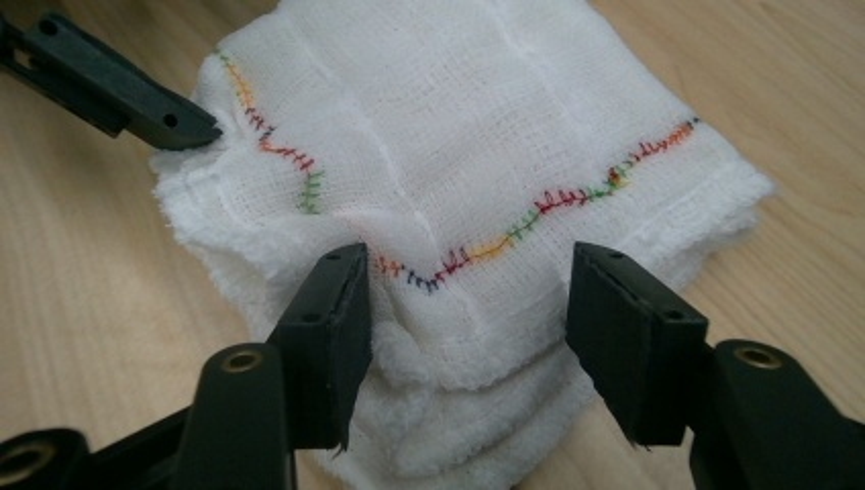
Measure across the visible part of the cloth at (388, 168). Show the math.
Physical size ≈ 10.8 cm
Endpoints: (245, 27), (562, 340)
Size in pixels = √((562 - 245)² + (340 - 27)²) = 445 px
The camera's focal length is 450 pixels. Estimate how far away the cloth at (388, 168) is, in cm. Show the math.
Distance from the camera = focal length × physical size / size in pixels = 450 × 10.8 / 445 = 10.9 cm
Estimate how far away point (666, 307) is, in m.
0.067
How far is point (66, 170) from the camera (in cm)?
13.2
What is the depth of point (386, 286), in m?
0.094
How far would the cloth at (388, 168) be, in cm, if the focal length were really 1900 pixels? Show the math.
Distance from the camera = focal length × physical size / size in pixels = 1900 × 10.8 / 445 = 46.1 cm
